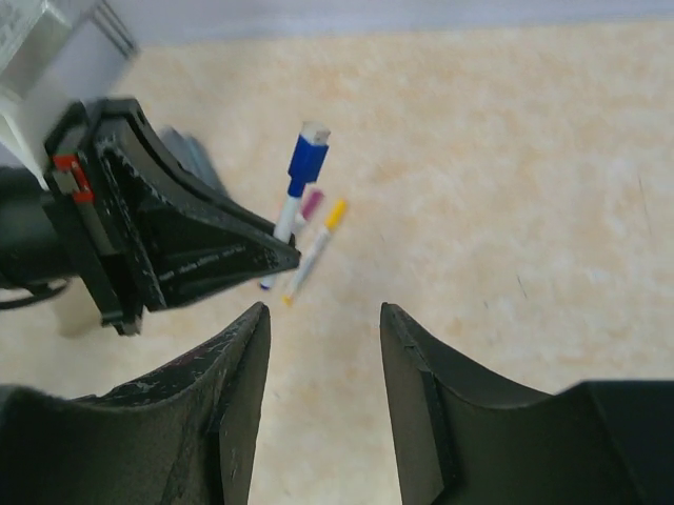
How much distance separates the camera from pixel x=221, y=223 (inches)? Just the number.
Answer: 8.2
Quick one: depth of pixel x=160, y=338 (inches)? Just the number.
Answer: 19.6
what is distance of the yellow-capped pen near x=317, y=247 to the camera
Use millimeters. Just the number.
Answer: 480
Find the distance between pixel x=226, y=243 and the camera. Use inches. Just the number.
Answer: 8.6
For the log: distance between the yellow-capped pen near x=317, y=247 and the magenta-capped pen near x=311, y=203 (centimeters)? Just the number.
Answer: 6.2
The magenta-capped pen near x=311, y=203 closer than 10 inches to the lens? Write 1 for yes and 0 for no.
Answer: 0
